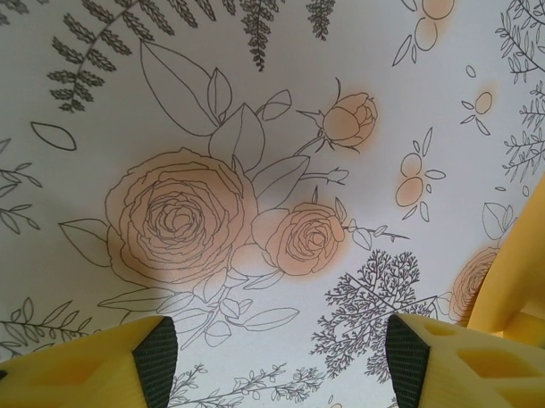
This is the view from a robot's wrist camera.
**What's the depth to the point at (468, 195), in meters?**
0.140m

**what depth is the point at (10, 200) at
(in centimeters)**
7.7cm

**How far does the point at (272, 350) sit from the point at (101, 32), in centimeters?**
10.9cm

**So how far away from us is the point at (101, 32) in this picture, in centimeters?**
7.3cm

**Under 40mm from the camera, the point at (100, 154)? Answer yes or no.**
no

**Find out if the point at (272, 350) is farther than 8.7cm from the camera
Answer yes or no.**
yes

